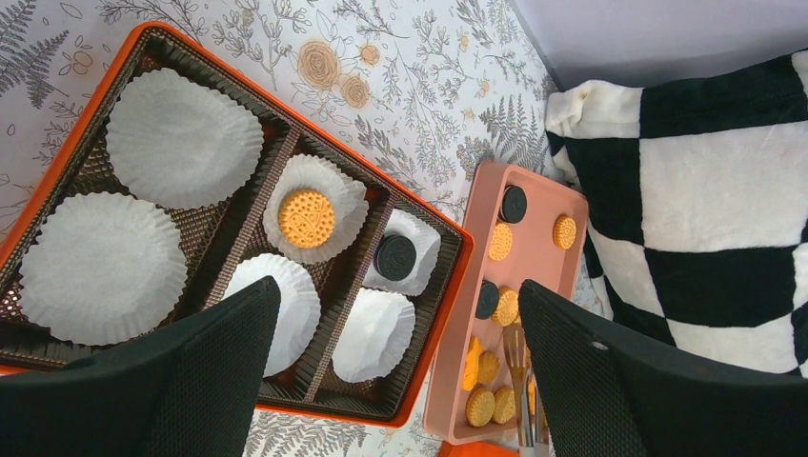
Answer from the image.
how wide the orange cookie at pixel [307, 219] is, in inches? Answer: 1.9 in
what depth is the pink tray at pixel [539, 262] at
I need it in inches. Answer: 22.6 in
